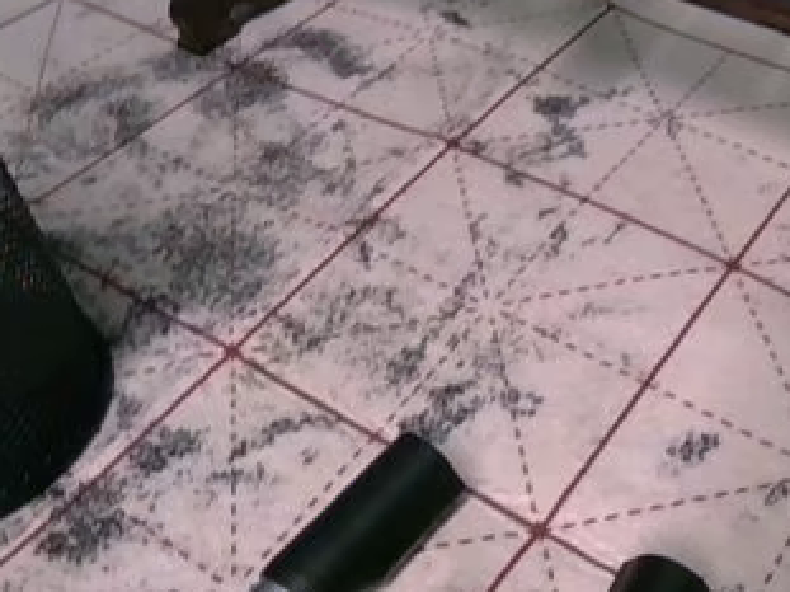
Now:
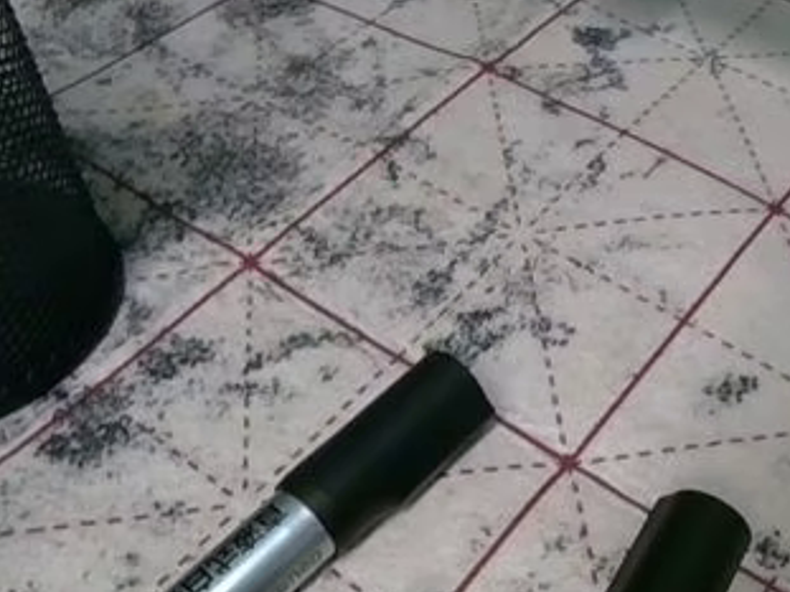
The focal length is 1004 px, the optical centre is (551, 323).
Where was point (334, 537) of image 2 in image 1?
out of view
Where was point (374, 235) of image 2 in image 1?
[349, 316]
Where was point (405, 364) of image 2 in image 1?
[381, 443]
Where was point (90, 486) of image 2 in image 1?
[87, 581]
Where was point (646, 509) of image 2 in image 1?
[613, 572]
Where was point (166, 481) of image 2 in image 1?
[159, 571]
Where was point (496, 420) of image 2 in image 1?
[469, 493]
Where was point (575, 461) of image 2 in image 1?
[545, 528]
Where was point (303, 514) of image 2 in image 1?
out of view
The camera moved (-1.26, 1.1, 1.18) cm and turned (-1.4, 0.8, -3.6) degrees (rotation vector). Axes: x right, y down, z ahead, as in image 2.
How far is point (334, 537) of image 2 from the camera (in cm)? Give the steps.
Match in image 1: out of view, so can't triangulate
Estimated depth ~ 19.7 cm
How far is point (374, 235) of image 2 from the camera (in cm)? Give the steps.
Match in image 1: (349, 316)
Lens distortion: small
Corrected for the turn = (349, 316) rotated by (1.4, -0.8, 3.6) degrees = (336, 278)
Disparity in y = 278 - 235 = 43 px
Pixels from centre = 278 - 323 = -45 px
Depth = (focal length * move down - pixels from centre * move ahead) / disparity = (1004 * 1.1 - (-45) * 1.18) / 43 = (1104.4 - (-53.1)) / 43 = 1157.5 / 43 = 26.9 cm
